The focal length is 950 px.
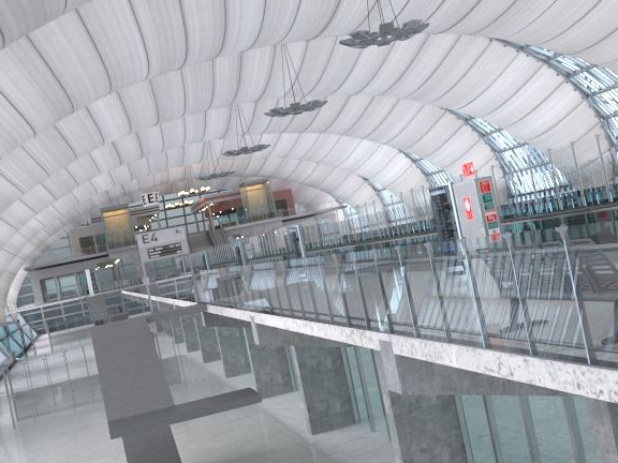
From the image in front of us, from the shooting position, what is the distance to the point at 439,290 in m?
9.76

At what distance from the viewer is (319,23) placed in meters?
48.3

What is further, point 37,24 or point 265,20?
point 265,20

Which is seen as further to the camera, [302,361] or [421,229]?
[302,361]

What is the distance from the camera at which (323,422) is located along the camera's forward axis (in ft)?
105

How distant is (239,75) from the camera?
62661mm

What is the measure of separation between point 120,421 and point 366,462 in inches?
283

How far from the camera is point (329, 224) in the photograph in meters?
38.0

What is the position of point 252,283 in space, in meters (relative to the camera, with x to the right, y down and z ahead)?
(-1.21, 1.13, 20.70)

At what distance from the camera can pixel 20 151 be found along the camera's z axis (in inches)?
2325

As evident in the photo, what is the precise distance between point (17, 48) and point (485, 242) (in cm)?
3505

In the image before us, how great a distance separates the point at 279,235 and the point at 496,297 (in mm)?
39607

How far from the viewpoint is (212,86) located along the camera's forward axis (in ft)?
206

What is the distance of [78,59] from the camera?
4234cm

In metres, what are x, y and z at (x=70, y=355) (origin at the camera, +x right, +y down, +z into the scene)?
(-12.09, 6.29, 49.05)

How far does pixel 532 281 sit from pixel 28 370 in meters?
44.4

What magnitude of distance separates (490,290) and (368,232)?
80.8 ft

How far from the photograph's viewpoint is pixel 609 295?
21.4ft

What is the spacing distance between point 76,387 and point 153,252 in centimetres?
2064

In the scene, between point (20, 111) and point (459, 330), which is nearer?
point (459, 330)

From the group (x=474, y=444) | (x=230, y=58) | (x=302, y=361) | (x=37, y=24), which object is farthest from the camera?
(x=230, y=58)

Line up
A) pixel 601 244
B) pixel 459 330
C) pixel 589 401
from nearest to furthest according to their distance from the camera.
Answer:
pixel 601 244 → pixel 459 330 → pixel 589 401

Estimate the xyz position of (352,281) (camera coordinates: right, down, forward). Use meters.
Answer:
(0.59, 0.68, 12.90)
